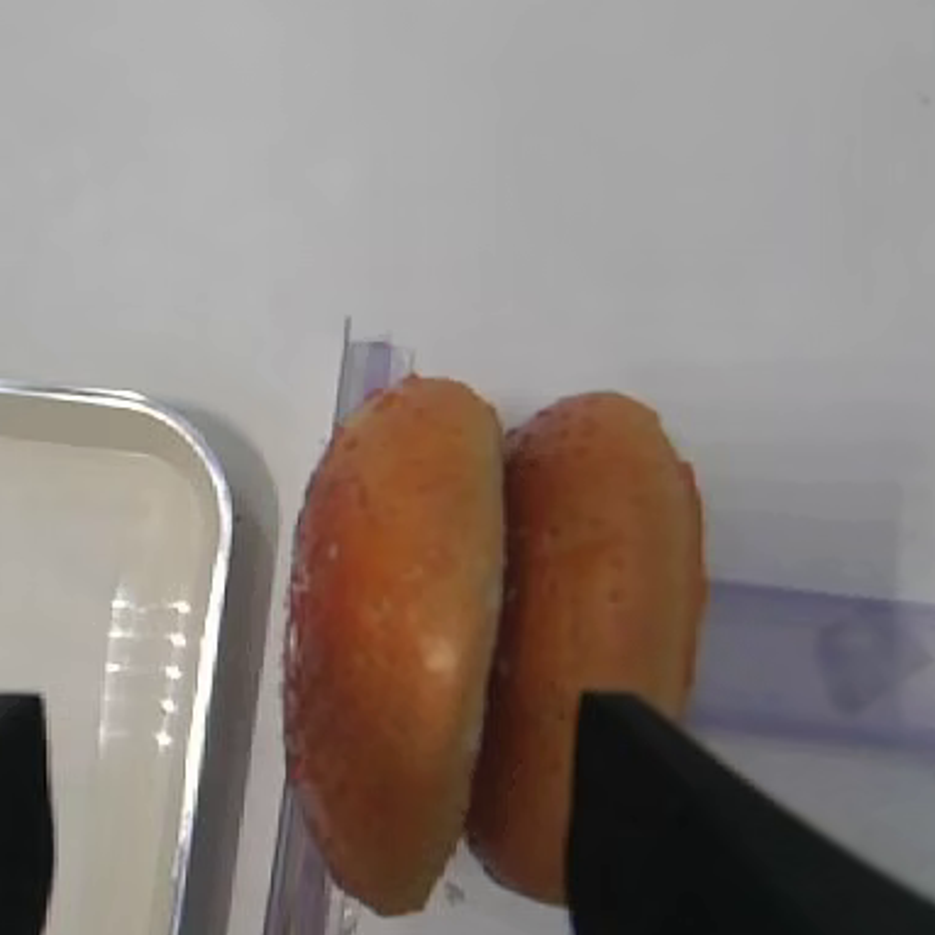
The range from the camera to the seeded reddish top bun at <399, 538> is 17.6 centimetres.
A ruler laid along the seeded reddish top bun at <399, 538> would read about 8.5 centimetres.
